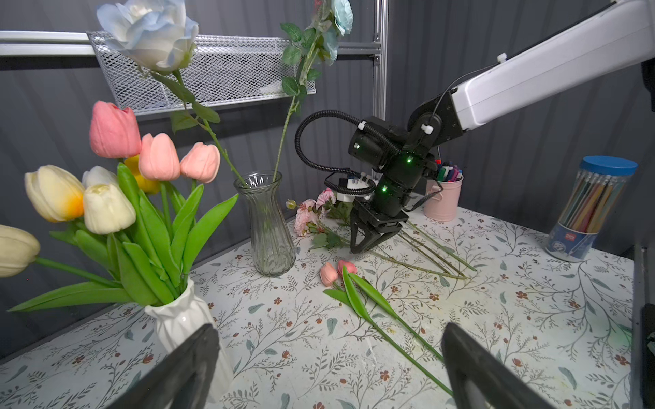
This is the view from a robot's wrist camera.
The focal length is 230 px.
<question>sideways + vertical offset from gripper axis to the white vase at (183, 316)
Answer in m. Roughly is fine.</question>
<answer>Left by 0.17 meters, down by 0.14 meters.</answer>
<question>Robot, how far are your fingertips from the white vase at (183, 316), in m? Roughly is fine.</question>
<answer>0.25 meters.</answer>
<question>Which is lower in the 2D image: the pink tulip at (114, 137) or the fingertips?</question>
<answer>The fingertips.</answer>
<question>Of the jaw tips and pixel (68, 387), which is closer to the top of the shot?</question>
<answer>The jaw tips.</answer>
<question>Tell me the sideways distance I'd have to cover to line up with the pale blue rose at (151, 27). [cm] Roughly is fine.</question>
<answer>Left by 15 centimeters.</answer>
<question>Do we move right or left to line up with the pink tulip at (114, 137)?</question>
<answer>Left.</answer>
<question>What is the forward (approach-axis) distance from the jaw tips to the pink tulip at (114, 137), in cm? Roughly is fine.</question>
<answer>14 centimeters.</answer>
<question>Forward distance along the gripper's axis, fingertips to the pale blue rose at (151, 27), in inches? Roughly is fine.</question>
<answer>7 inches.</answer>
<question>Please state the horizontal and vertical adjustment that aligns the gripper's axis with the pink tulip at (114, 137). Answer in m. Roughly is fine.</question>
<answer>Left by 0.19 meters, up by 0.05 meters.</answer>
